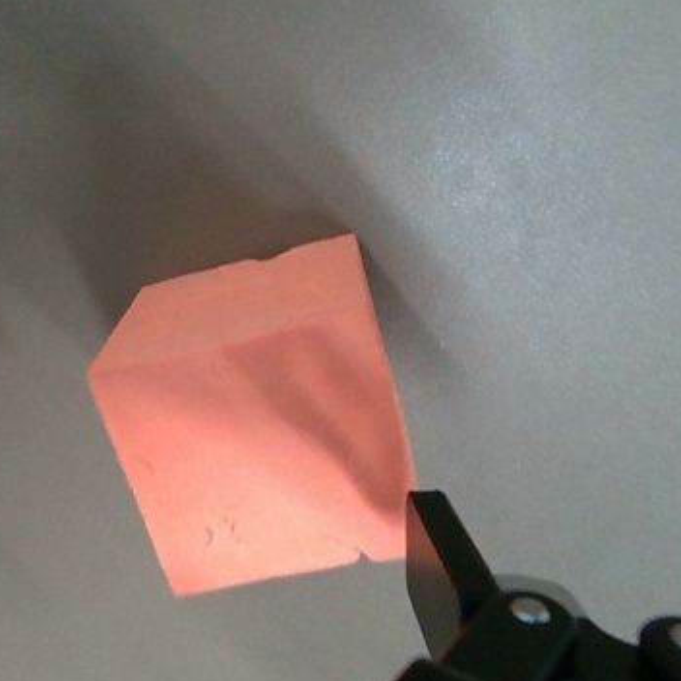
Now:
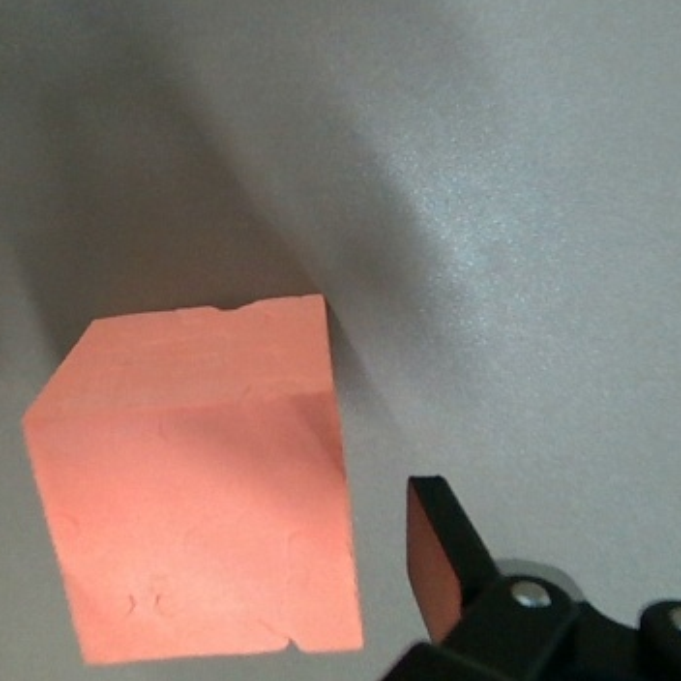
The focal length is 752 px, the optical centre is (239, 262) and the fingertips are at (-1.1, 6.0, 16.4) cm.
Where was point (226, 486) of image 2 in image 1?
[281, 407]
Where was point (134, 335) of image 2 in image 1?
[181, 293]
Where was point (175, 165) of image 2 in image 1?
[200, 136]
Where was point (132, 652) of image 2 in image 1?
[217, 580]
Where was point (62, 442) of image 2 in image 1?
[126, 389]
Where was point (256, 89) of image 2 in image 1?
[268, 68]
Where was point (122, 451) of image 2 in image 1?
[182, 392]
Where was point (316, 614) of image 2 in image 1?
[381, 525]
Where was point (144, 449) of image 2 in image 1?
[202, 388]
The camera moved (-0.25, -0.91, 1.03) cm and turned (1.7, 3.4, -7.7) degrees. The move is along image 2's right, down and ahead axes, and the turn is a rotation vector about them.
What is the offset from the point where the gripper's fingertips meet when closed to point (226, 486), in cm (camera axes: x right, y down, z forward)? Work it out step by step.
Match in image 1: (281, 407)
Lens distortion: small
Without the rotation = (281, 407) rotated by (-1.7, -3.4, 7.7) degrees = (215, 431)
Parallax in y = 431 - 486 = -55 px
Pixels from centre = 431 - 262 = 169 px
Depth = (focal length × move down - pixels from centre × move ahead) / parallax = (752 × (-0.91) - 169 × 1.03) / (-55) = (-684.32 - 174.07) / (-55) = -858.39 / (-55) = 15.6 cm
Right of the camera = (x - centre x) × depth / focal length = (226 - 239) × 15.6 / 752 = -0.3 cm
Down from the camera = (y - centre y) × depth / focal length = (486 - 262) × 15.6 / 752 = 4.6 cm
Offset = (right, down, depth) - fingertips = (-0.3, 4.6, 15.6) - (-1.1, 6.0, 16.4) = (0.8, -1.4, -0.8) cm
If I closed now, would that point be between the fingertips? maybe
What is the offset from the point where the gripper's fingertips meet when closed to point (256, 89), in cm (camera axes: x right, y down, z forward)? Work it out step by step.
Match in image 1: (268, 68)
Lens distortion: small
Without the rotation = (268, 68) rotated by (-1.7, -3.4, 7.7) degrees = (247, 94)
Parallax in x = 247 - 256 = -9 px, too small to triangulate
Estimated depth ≈ 19.1 cm
Right of the camera = (x - centre x) × depth / focal length = (256 - 239) × 19.1 / 752 = 0.4 cm
Down from the camera = (y - centre y) × depth / focal length = (89 - 262) × 19.1 / 752 = -4.4 cm
Offset = (right, down, depth) - fingertips = (0.4, -4.4, 19.1) - (-1.1, 6.0, 16.4) = (1.5, -10.4, 2.7) cm
If I closed now, would that point be between the fingertips? no
